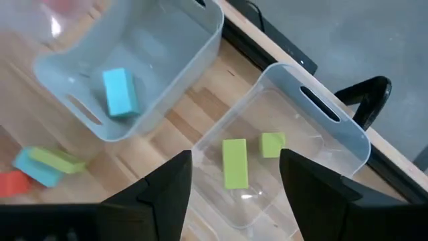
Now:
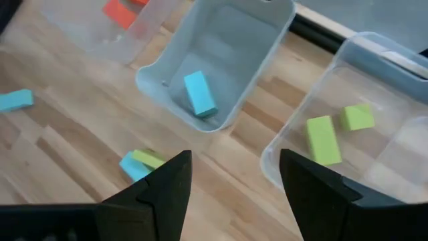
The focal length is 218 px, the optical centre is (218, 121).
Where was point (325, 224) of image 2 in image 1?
on the gripper
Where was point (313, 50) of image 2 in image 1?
[247, 67]
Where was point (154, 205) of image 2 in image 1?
on the gripper
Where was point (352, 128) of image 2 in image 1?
[264, 155]
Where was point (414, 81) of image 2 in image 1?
[327, 118]
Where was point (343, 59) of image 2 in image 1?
[273, 83]
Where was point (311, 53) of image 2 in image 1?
[245, 70]
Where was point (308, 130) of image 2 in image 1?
[222, 150]
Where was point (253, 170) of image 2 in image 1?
hidden
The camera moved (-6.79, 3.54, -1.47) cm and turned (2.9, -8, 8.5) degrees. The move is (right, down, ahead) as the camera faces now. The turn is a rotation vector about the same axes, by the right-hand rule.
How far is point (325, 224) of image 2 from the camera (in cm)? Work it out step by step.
Match in image 1: it moves with the camera, so can't triangulate
Depth ≈ 6.9 cm
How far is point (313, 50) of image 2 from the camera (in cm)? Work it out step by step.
Match in image 1: (247, 67)
Lens distortion: small
Corrected for the turn = (247, 67) rotated by (-2.9, 8, -8.5) degrees = (270, 71)
Shift in x = 270 − 313 = -43 px
Pixels from centre = 270 − 218 = 52 px
Depth = (focal length × move right − pixels from centre × move ahead) / shift = (218 × (-6.79) − 52 × (-1.47)) / (-43) = (-1480.22 − (-76.44)) / (-43) = -1403.78 / (-43) = 32.6 cm
